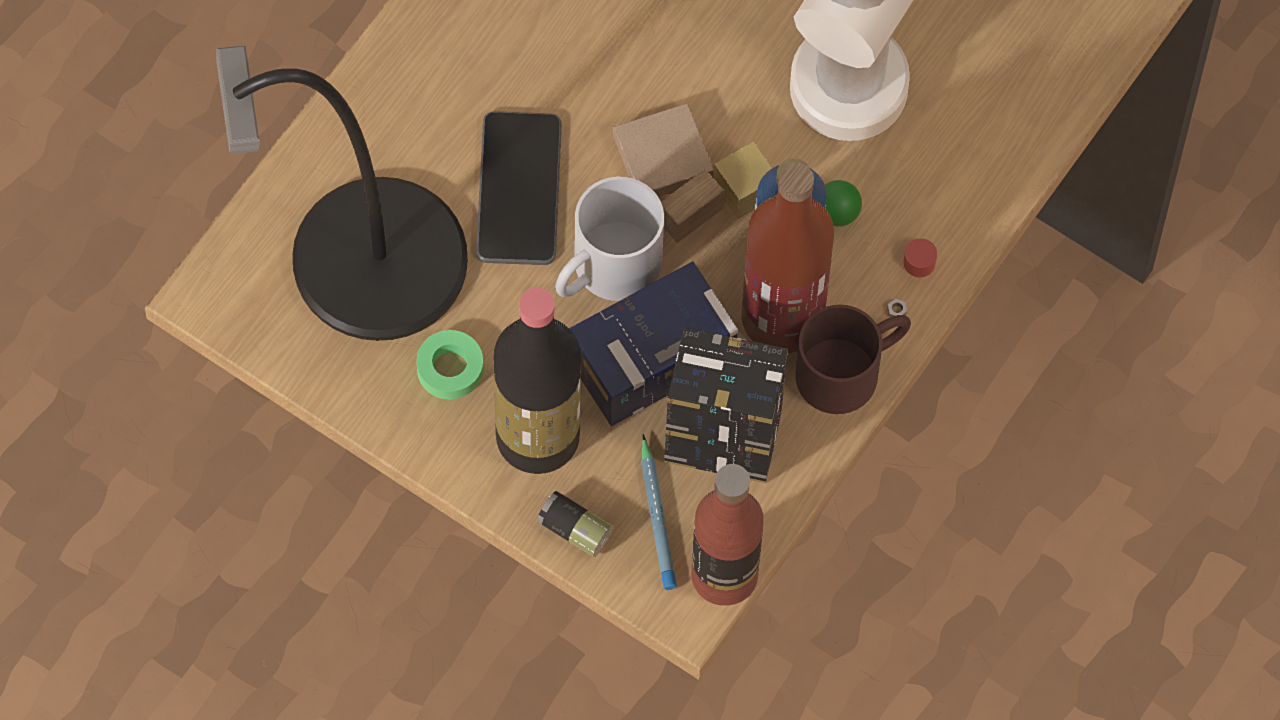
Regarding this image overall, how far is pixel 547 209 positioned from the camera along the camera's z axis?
503.1cm

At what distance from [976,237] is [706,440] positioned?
349 mm

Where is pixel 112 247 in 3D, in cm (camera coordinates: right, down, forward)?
(-56.0, -11.9, 583.0)

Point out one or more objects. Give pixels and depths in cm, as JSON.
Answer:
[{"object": "cube", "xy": [741, 178], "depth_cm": 500.8}, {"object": "cylinder", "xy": [920, 257], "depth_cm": 500.3}]

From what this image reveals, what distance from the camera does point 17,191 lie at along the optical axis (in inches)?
230.43

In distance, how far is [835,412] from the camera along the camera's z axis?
16.282ft

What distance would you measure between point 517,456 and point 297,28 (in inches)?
44.96

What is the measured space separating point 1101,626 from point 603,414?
2.991 ft

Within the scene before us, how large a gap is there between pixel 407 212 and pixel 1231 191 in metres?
1.20

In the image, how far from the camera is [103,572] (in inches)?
223.96

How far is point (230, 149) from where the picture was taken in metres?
4.64

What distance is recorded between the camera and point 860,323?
494.1 cm

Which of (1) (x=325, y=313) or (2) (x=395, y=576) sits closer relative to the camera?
(1) (x=325, y=313)

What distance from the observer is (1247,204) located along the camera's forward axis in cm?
586.8

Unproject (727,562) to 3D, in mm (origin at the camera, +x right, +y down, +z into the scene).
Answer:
(76, 177, 4792)

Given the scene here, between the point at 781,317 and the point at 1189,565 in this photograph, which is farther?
the point at 1189,565

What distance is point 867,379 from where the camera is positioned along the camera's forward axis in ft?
16.12

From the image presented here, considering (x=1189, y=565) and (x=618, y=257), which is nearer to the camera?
(x=618, y=257)
